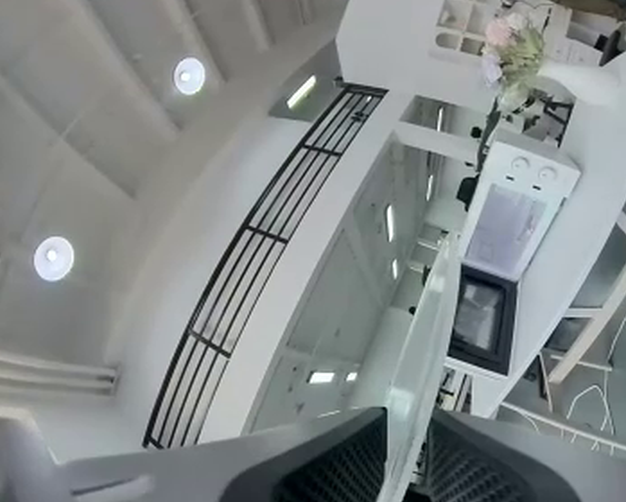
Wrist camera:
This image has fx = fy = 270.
| dist point 194,203 to point 365,476 (centimetres) | 450 |
| Euclidean distance point 363,250 to point 332,271 (centimetres) | 78 |
| range to point 365,476 (centimetres) | 9 |
| point 332,271 range from camera (centimetres) | 358 |
| point-to-point distance point 573,88–point 187,201 (centimetres) | 452 |
| point 187,201 depth from viewpoint (centimetres) | 420 |
| point 194,203 camera distance (centimetres) | 415 |
| point 573,88 range from camera (centimetres) | 42 |
